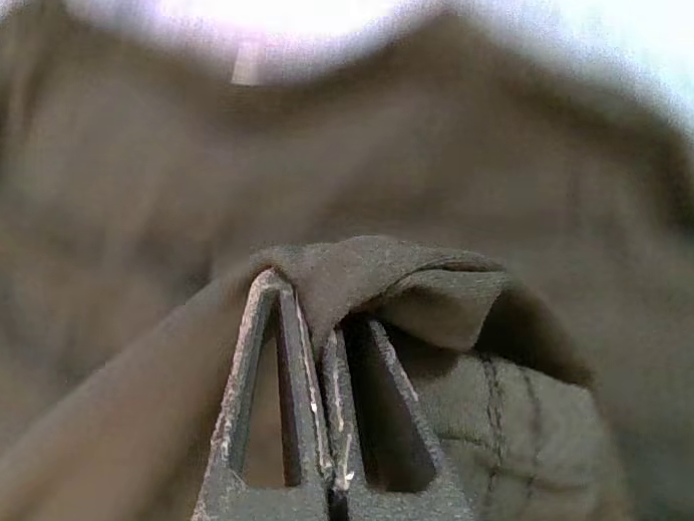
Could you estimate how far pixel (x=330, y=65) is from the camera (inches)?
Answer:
9.0 in
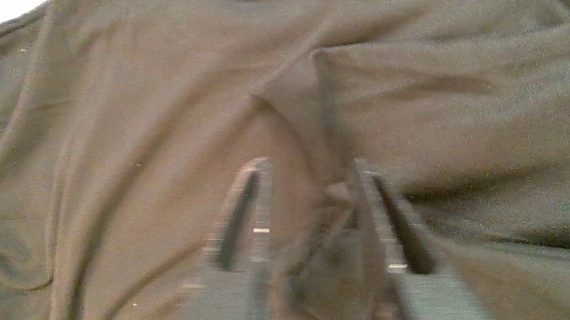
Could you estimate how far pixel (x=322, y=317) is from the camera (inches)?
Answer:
6.3 in
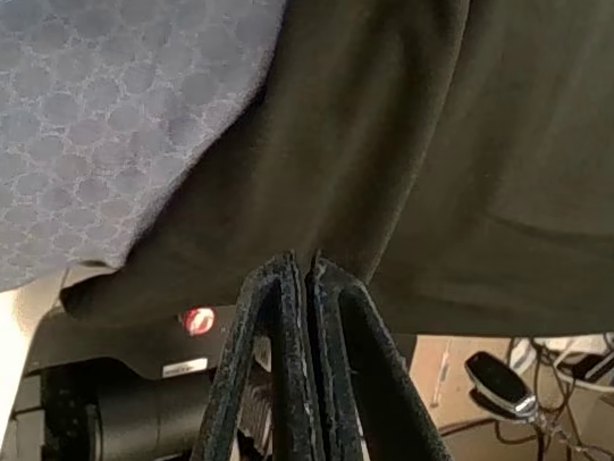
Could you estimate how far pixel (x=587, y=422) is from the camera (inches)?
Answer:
51.7 in
